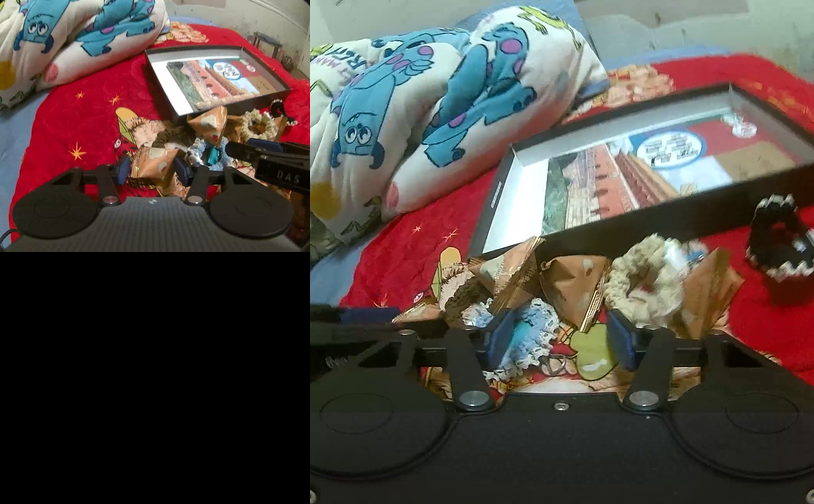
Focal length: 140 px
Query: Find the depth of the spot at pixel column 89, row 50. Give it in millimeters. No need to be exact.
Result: The spot at pixel column 89, row 50 sits about 286 millimeters away.
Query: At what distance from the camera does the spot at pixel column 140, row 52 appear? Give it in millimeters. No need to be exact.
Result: The depth is 374 millimeters.
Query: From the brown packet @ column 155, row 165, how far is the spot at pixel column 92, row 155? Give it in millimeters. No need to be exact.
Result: Around 98 millimeters.
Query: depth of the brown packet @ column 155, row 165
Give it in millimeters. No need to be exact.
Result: It's roughly 141 millimeters from the lens.
